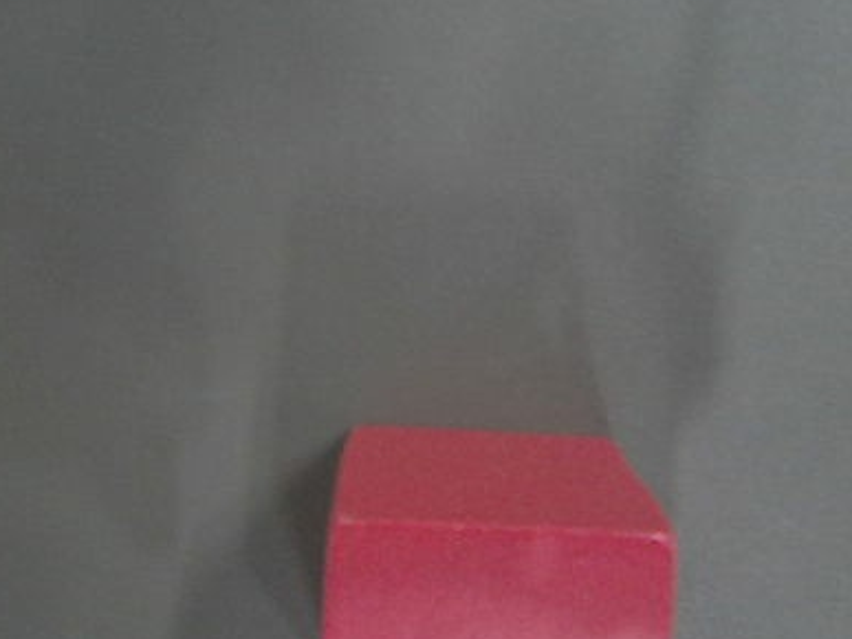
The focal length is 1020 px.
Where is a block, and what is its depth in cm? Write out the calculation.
Pixel: (503, 562)
Endpoints: (327, 581), (672, 599)
Size in the image = √((672 - 327)² + (599 - 581)²) = 345 px
Real size ≈ 4.6 cm
Distance = focal length · real size / size in the image = 1020 · 4.6 / 345 = 13.6 cm
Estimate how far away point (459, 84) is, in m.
0.175
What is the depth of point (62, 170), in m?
0.175
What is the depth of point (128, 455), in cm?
17.8
